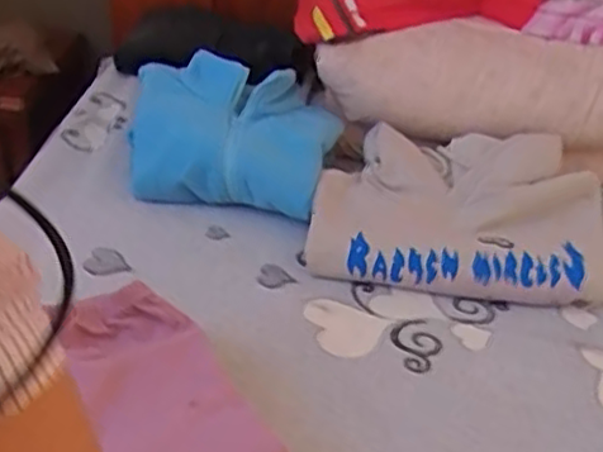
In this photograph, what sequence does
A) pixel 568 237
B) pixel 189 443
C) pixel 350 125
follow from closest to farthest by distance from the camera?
pixel 189 443
pixel 568 237
pixel 350 125

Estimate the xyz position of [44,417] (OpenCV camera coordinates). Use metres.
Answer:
(-0.115, 0.086, 0.350)

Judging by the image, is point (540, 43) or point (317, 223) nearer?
point (317, 223)

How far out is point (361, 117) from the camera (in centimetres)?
111.2

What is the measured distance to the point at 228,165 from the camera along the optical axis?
3.374 feet

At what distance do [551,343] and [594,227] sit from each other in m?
0.17

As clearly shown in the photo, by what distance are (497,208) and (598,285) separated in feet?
0.51

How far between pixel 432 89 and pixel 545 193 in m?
0.22

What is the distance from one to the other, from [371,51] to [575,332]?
47.3 cm

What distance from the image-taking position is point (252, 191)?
1.02 metres

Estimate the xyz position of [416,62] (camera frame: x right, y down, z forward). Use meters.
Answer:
(0.158, -0.225, 1.076)

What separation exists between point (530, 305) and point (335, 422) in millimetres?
307

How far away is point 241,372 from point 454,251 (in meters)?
0.29

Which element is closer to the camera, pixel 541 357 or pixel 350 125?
pixel 541 357

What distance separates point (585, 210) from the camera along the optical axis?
0.96 m

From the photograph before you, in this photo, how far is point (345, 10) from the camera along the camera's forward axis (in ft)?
3.52

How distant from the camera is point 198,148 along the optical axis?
1.05 m

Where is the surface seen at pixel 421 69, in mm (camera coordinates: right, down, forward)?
(165, -216, 1072)

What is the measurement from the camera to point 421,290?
917mm

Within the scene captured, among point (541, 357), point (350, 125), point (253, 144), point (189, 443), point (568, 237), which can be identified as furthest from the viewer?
point (350, 125)

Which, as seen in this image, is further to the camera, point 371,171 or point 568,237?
point 371,171

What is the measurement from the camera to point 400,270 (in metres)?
0.91

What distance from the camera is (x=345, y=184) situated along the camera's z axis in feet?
3.34
